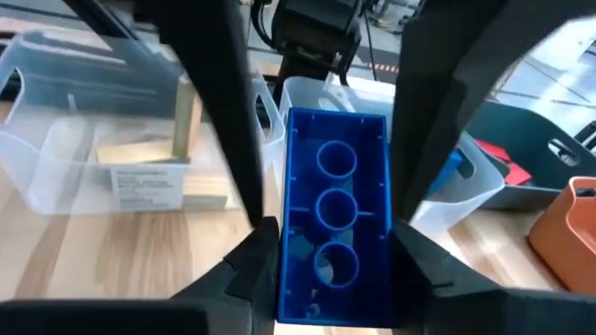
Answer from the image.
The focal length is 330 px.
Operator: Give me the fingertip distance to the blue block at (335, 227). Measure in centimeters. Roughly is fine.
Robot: 1 centimetre
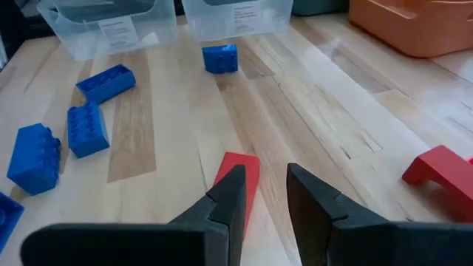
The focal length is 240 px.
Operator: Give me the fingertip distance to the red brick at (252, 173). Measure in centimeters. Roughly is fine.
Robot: 8 centimetres
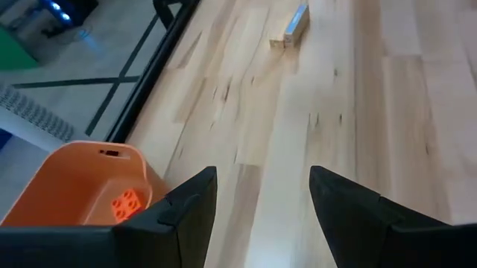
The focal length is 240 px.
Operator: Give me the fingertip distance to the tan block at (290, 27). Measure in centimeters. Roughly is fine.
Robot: 33 centimetres
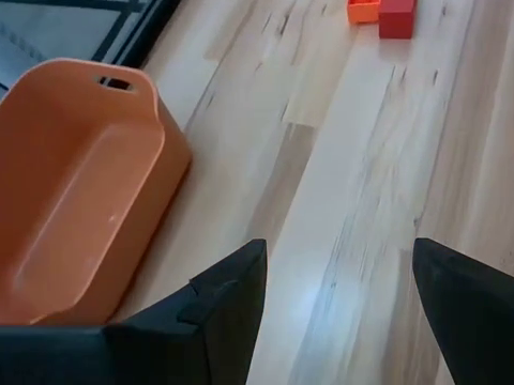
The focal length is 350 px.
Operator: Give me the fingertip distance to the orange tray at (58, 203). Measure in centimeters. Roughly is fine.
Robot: 32 centimetres
